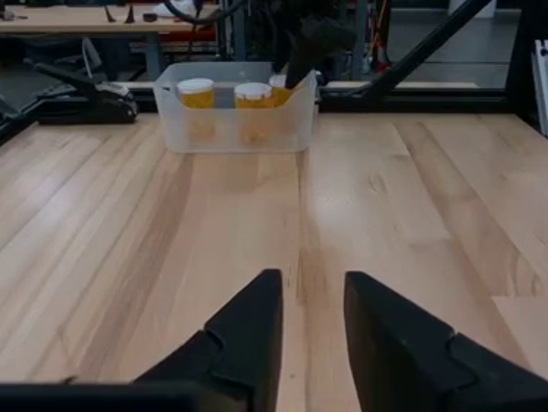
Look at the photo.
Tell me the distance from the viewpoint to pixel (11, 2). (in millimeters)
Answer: 2820
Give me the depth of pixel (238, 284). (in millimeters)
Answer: 365
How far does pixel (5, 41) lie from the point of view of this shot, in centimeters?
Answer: 366.6
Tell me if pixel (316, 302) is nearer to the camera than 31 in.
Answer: yep
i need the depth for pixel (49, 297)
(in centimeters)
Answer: 35.2
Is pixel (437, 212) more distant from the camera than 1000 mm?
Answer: nope
